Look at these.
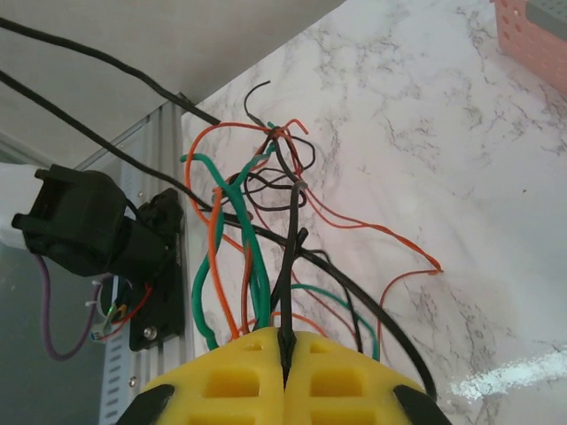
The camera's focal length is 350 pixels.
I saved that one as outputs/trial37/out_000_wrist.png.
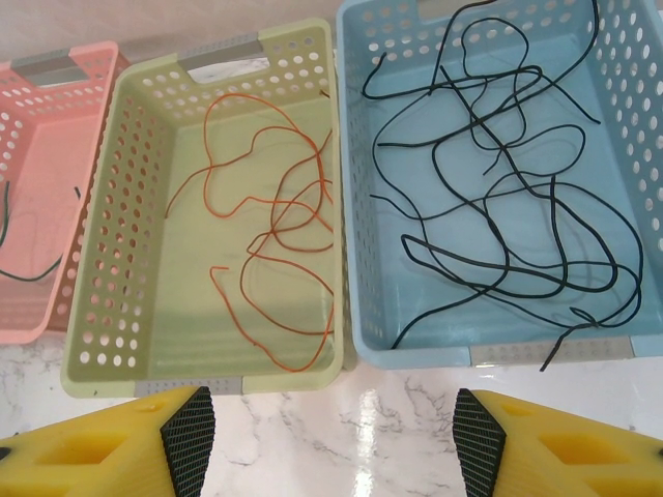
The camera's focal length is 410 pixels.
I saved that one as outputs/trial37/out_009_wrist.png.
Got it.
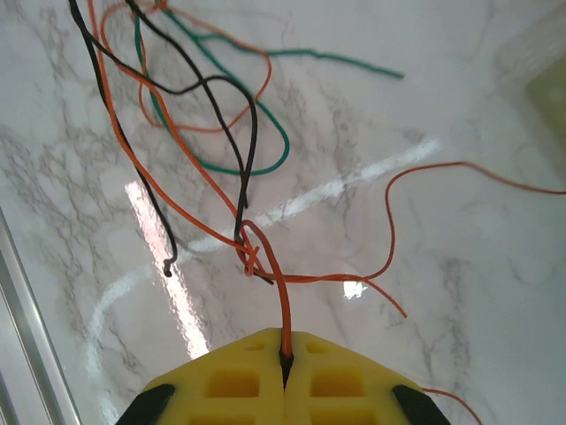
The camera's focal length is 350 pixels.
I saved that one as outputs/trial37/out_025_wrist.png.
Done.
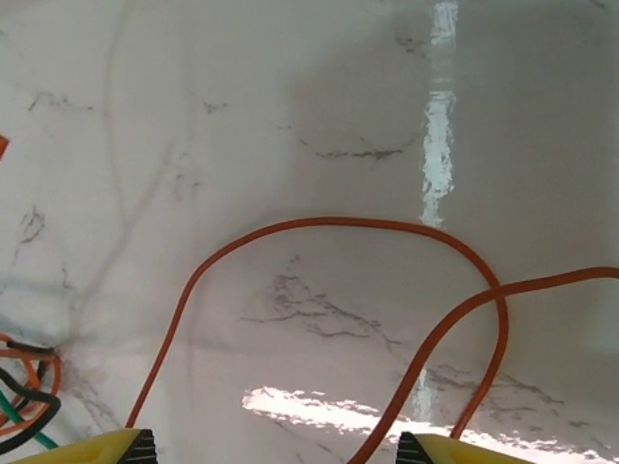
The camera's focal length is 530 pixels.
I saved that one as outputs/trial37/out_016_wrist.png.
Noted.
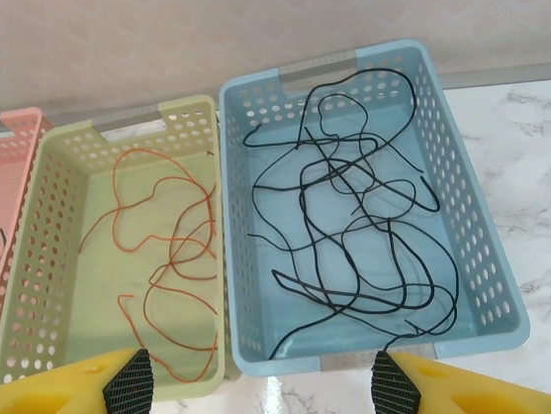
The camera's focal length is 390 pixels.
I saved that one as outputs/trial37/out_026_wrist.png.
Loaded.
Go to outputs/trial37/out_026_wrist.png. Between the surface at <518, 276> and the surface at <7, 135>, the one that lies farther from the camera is the surface at <7, 135>.
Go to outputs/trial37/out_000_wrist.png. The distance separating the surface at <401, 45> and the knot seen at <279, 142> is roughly 0.168 m.
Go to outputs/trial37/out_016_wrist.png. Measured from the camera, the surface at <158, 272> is 0.140 m away.
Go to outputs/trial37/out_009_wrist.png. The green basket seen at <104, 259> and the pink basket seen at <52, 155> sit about 0.246 m from each other.
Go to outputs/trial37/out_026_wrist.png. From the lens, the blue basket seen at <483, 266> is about 0.315 m away.
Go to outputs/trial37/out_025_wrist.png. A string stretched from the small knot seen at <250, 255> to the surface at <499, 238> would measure 0.156 m.
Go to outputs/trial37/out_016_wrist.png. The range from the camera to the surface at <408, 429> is 0.121 m.
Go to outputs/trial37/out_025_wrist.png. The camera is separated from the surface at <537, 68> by 0.219 m.
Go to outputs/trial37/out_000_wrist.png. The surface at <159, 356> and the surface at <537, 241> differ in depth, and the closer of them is the surface at <537, 241>.
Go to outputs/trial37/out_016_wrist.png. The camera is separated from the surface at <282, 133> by 0.121 m.
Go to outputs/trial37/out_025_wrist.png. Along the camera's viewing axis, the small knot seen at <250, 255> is 0.225 m out.
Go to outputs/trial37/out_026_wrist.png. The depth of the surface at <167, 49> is 0.468 m.
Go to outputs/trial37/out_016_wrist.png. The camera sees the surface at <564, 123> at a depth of 0.101 m.
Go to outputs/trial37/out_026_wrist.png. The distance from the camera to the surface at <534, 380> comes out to 0.319 m.
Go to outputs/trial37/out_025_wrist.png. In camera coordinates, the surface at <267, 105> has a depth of 0.229 m.
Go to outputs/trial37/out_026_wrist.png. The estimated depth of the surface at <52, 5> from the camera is 0.417 m.
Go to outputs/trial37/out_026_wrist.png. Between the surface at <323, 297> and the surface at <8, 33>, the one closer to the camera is the surface at <323, 297>.
